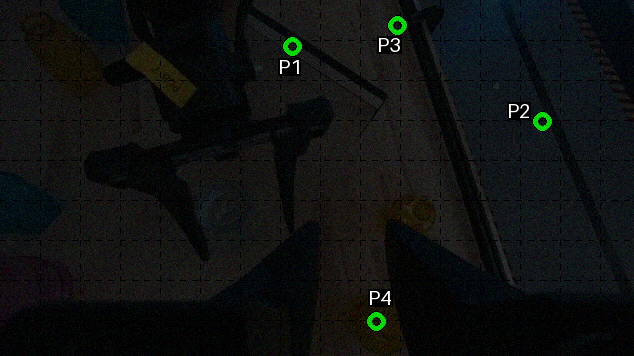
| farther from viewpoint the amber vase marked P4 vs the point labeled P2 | The point labeled P2. |
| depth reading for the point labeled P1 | 38.6 centimetres. |
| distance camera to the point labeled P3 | 63.4 centimetres. |
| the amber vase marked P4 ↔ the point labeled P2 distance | 183.9 centimetres. |
